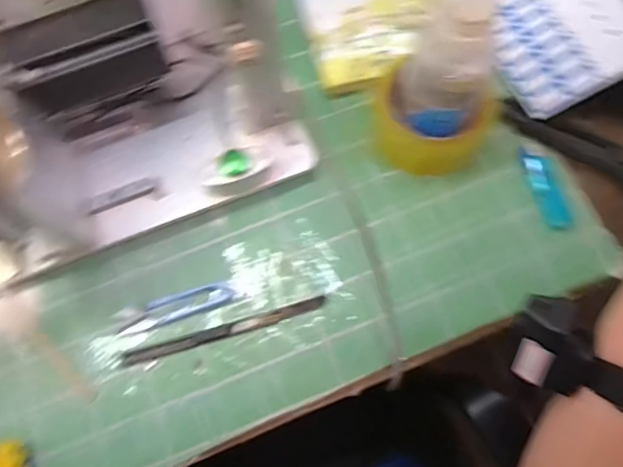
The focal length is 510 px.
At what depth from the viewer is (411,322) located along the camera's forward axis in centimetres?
41.6

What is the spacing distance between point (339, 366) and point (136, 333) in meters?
0.171

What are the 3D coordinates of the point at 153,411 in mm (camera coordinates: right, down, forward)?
(-126, 142, 409)

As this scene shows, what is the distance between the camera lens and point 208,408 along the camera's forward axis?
1.331 ft

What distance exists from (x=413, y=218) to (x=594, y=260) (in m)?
0.148

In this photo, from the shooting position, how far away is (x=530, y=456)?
1.173 ft

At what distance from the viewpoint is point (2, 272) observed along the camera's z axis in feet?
1.404

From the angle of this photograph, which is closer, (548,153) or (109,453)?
(109,453)

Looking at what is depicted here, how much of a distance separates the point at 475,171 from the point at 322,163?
0.137 meters

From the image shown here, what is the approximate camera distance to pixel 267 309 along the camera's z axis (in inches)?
16.85

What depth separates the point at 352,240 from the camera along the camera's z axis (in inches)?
17.11

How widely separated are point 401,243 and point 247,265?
0.133m

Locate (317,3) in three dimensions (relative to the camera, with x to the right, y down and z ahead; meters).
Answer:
(0.007, -0.231, 0.516)

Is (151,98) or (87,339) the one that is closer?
(87,339)

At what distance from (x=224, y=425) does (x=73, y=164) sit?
25.7 cm

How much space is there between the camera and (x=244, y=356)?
418 millimetres

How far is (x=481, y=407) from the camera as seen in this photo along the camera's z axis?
1.459 ft

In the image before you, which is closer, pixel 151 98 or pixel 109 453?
pixel 109 453

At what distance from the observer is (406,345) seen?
410 millimetres

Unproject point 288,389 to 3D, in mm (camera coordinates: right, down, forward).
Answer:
(-18, 125, 410)

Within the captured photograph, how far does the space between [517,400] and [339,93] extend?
0.313 m
